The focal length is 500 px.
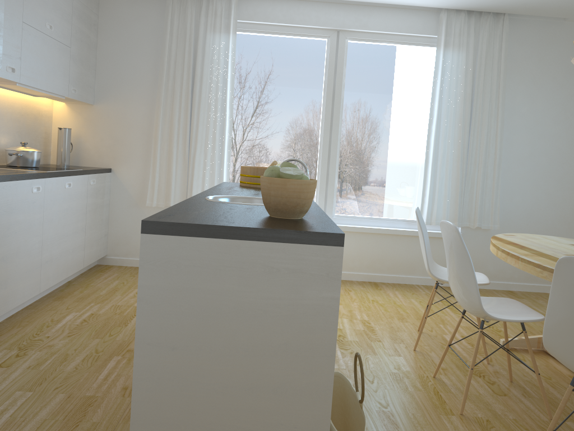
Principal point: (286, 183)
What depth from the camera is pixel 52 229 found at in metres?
3.62

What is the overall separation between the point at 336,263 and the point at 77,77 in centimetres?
371

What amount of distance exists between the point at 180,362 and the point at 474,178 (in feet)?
13.3

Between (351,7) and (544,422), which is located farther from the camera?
(351,7)

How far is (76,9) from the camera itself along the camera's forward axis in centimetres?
425

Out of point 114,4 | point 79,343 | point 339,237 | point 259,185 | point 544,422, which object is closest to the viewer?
point 339,237

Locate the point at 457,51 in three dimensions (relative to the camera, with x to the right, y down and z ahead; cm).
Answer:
(165, -128, 479)

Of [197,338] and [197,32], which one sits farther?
[197,32]

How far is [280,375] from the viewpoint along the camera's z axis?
149 cm

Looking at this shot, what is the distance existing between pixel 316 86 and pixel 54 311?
3.06m

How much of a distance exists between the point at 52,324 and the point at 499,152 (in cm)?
413

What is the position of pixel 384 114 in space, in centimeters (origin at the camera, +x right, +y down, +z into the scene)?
(98, -70, 498)

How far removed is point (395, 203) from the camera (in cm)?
503

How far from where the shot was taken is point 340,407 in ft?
6.52

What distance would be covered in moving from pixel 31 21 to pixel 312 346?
320 cm

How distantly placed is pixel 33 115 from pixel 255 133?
2.02m

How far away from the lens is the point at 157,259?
1462 millimetres

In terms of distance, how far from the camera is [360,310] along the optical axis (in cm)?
395

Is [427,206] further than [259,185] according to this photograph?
Yes

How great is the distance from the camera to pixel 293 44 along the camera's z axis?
4917 millimetres

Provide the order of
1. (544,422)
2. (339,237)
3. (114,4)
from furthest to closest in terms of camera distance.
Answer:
1. (114,4)
2. (544,422)
3. (339,237)

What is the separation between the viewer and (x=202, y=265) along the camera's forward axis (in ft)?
4.81

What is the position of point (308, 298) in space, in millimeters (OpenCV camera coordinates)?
(63, 340, 1480)
